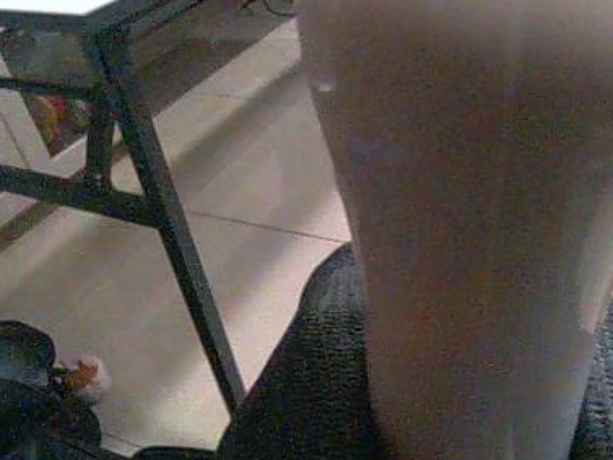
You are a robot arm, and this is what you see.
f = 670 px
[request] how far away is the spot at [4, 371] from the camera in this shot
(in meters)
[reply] 0.990
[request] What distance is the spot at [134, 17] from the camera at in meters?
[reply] 0.531
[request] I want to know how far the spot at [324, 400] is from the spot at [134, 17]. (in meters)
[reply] 0.519
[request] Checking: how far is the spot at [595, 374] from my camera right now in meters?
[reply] 0.063
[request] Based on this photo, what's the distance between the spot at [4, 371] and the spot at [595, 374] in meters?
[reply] 1.047
